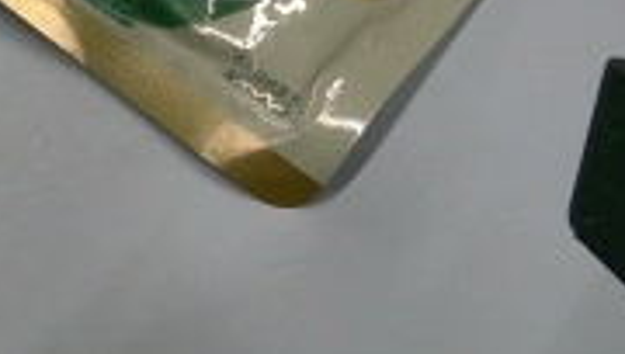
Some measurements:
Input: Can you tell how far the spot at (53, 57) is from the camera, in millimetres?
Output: 168 millimetres
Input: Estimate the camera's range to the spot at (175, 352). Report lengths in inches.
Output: 5.6 inches
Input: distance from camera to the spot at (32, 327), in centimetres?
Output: 13.9 centimetres
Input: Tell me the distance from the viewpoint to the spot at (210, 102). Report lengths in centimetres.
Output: 16.1 centimetres
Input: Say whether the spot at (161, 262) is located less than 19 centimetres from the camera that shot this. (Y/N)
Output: Y
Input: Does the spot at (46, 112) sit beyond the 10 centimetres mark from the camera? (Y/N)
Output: Y
